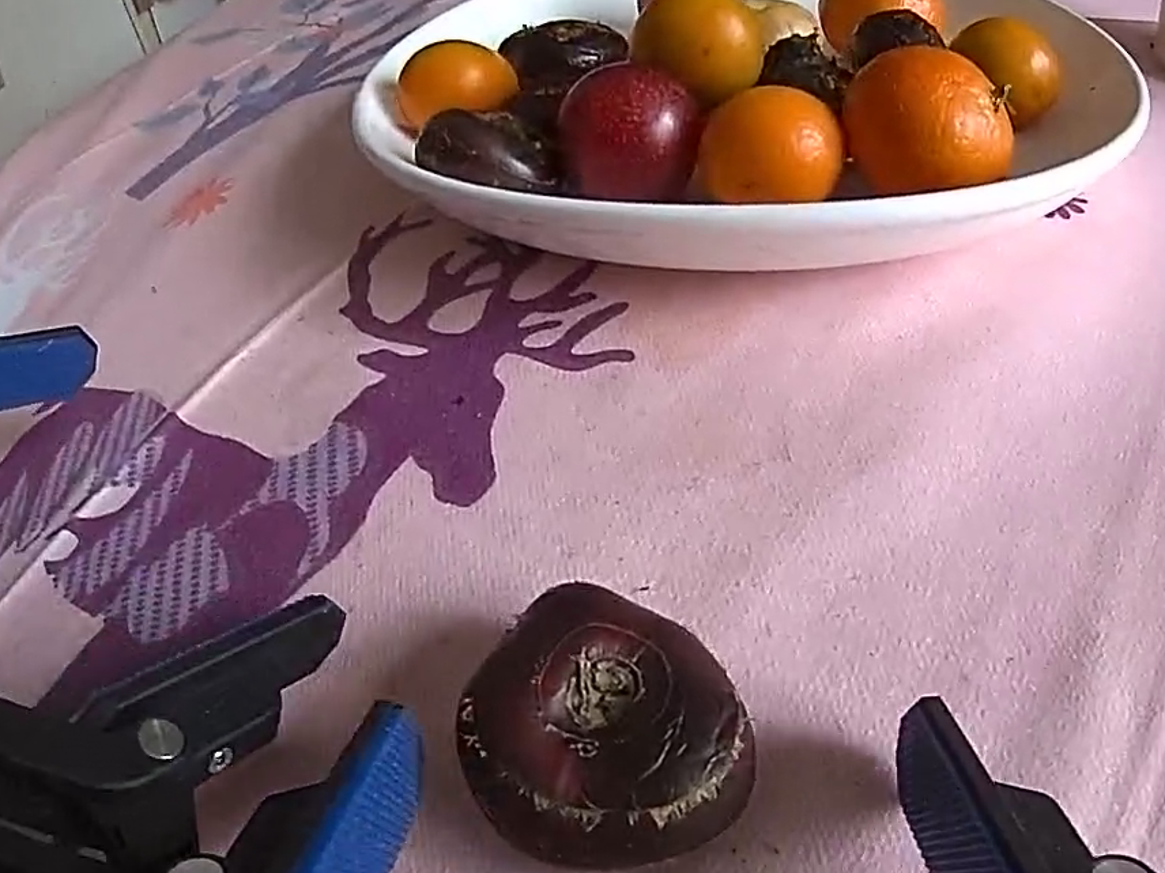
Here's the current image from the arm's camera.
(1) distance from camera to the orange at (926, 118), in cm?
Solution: about 17.4 centimeters
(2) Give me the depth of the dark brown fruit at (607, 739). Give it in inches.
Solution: about 4.3 inches
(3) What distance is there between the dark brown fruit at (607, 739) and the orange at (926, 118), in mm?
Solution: about 153 millimeters
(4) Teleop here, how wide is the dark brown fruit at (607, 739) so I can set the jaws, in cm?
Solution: about 4.1 centimeters
